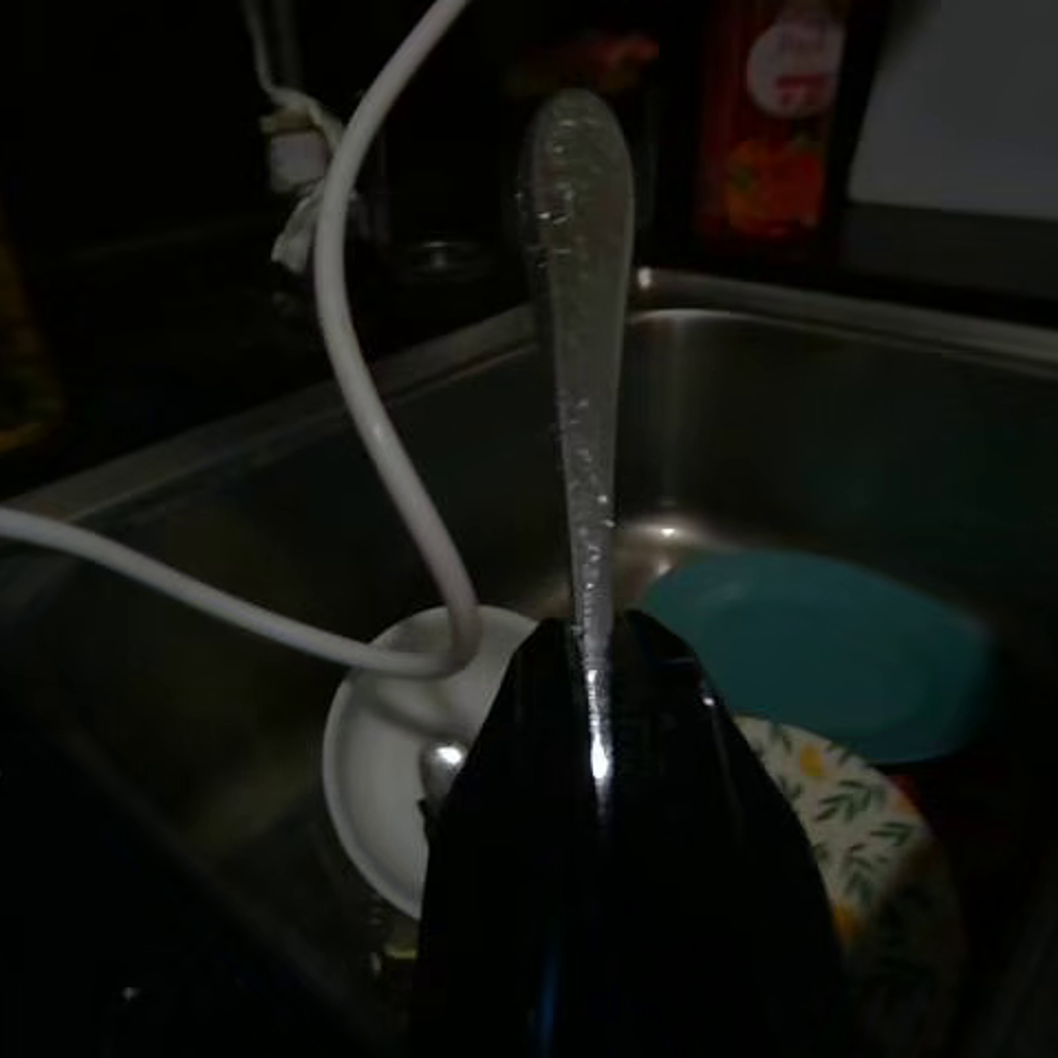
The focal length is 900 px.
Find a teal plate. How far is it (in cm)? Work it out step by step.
Pixel: (818, 644)
Opposite edges: (650, 587), (984, 707)
Apparent size = sqrt((984 - 650)^2 + (707 - 587)^2) = 355 px
Real size: about 19.5 cm
Depth = focal length * real size / apparent size = 900 * 19.5 / 355 = 49.4 cm
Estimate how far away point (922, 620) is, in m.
0.526
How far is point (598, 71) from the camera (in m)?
0.559
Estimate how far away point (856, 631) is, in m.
0.522
